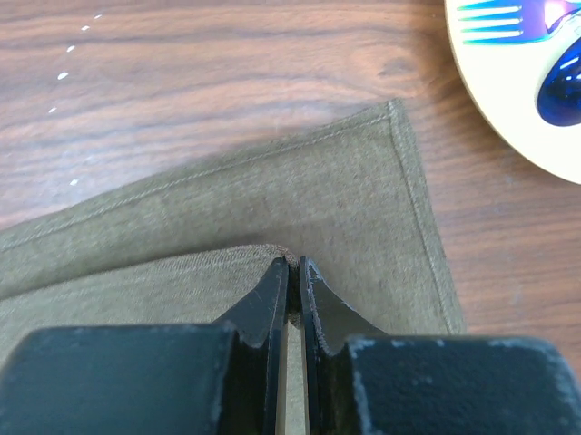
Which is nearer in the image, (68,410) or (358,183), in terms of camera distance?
(68,410)

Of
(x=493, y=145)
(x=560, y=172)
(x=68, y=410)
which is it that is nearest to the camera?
(x=68, y=410)

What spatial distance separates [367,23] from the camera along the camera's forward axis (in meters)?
0.185

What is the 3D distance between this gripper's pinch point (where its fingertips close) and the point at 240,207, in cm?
6.3

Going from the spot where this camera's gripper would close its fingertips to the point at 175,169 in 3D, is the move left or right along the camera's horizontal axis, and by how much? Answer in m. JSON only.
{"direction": "left", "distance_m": 0.064}

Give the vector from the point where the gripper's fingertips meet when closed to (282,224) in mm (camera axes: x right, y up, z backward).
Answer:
(-7, 17, -51)

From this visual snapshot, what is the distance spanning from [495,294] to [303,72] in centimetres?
17.3

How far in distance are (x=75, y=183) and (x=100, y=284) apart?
0.184 feet

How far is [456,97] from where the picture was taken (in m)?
0.195

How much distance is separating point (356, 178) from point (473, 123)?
0.072m

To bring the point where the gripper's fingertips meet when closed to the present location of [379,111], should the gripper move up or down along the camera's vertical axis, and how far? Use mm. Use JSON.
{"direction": "up", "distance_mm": 77}

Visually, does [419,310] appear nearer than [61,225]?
No

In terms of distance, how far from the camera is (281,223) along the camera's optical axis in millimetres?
200

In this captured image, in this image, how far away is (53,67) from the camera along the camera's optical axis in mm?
180

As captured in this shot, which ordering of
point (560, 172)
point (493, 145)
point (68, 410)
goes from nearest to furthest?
point (68, 410) < point (560, 172) < point (493, 145)

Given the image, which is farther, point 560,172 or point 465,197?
point 465,197

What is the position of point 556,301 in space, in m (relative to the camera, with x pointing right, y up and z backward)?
(0.162, -0.049, -0.220)

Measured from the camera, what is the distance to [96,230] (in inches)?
7.68

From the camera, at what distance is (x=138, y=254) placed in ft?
0.651

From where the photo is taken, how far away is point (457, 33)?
0.163m

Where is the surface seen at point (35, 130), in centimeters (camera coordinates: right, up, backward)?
(-13.7, 4.8, -18.5)

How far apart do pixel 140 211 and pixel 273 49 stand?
0.368ft

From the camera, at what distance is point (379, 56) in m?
0.188

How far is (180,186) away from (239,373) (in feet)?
0.542

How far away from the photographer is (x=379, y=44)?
0.187 meters

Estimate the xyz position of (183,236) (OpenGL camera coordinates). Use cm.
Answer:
(-6.3, -0.7, -19.8)

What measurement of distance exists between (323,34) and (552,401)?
0.193 meters
